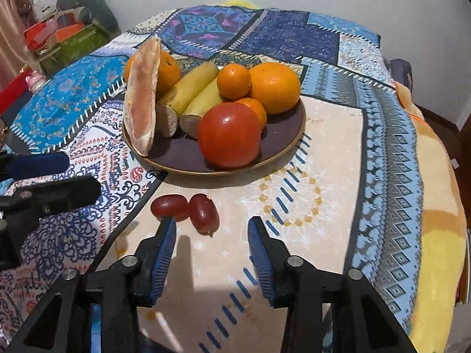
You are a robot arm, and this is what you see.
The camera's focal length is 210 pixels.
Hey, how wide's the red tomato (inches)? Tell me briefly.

Around 1.7 inches, I'd say.

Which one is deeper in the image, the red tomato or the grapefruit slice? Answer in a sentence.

The farther one is the grapefruit slice.

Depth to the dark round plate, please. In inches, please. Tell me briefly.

7.1 inches.

